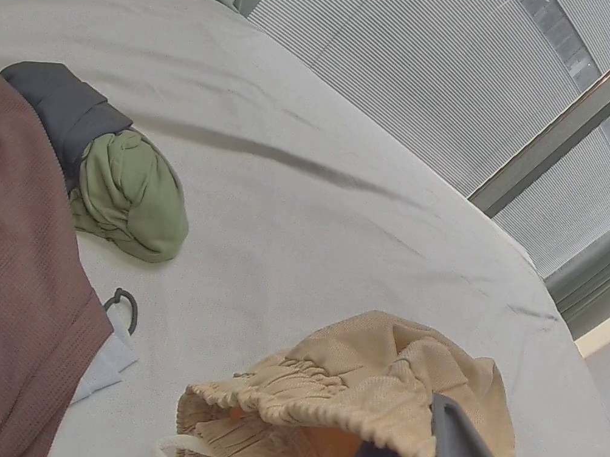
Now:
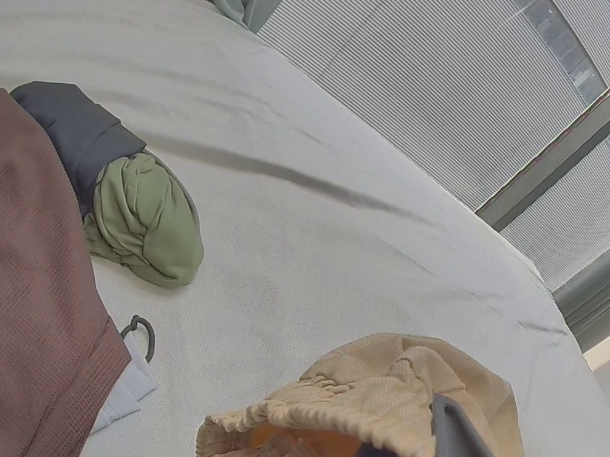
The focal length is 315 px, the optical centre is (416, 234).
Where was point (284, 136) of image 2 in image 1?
[273, 117]
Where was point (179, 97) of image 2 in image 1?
[167, 77]
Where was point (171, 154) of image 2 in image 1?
[157, 132]
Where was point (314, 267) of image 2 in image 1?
[300, 245]
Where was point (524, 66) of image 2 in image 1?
[517, 52]
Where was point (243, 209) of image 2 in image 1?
[229, 187]
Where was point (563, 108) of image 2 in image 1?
[557, 94]
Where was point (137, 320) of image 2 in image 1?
[120, 293]
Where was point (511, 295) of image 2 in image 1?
[501, 280]
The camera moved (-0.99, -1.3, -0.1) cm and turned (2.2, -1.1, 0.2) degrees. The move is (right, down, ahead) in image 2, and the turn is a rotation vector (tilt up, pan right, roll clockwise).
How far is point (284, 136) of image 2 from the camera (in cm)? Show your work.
Same point in image 1: (273, 117)
Lens distortion: too large to triangulate
Depth by eye: about 55.6 cm
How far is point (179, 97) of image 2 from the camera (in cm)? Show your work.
Same point in image 1: (167, 77)
Lens distortion: too large to triangulate
Depth by eye: about 38.8 cm
